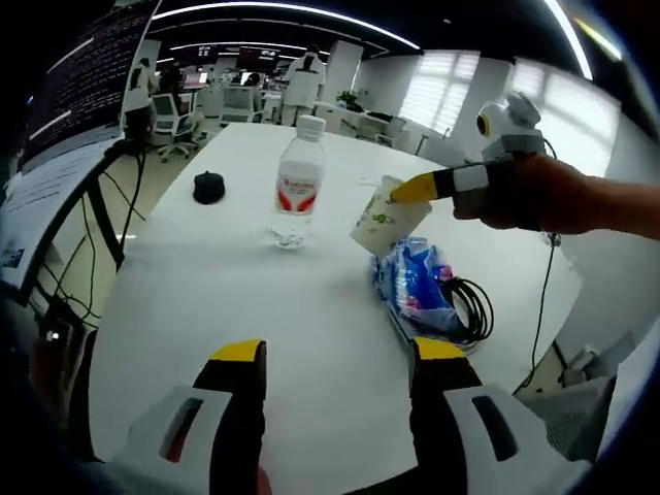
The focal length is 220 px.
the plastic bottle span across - 5 centimetres
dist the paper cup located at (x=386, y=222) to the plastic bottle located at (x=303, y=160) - 11 centimetres
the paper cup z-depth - 23 centimetres
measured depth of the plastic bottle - 23 centimetres
